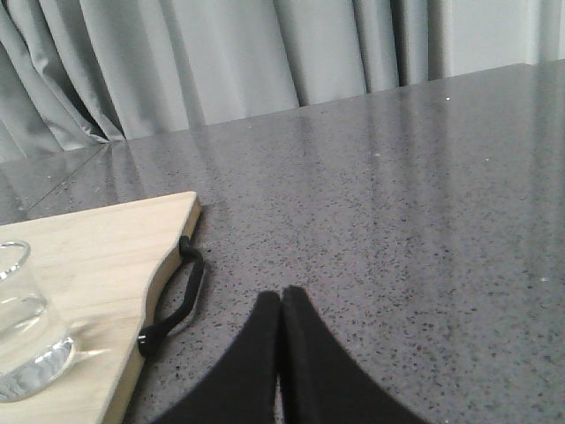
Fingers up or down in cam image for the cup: down
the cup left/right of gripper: left
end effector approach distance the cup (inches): 2.9
